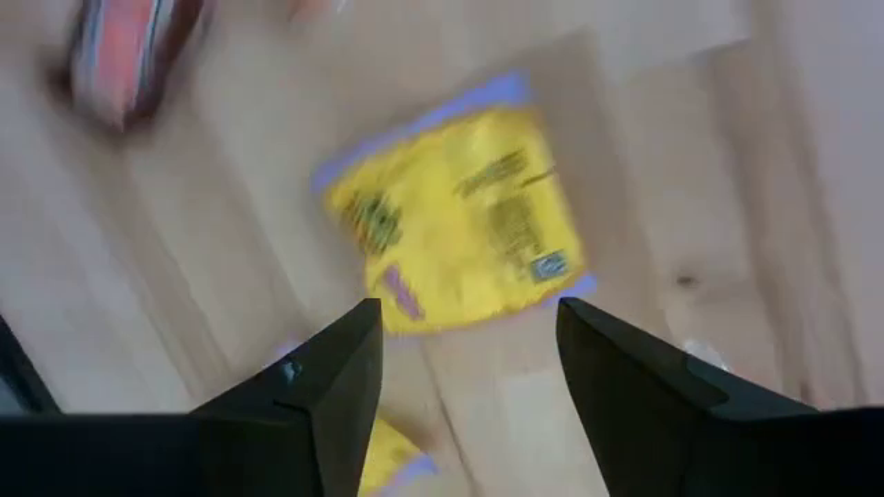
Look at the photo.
<question>How wide is the yellow packet at (459, 220) where the fingers would close on it?</question>
<answer>2.9 inches</answer>
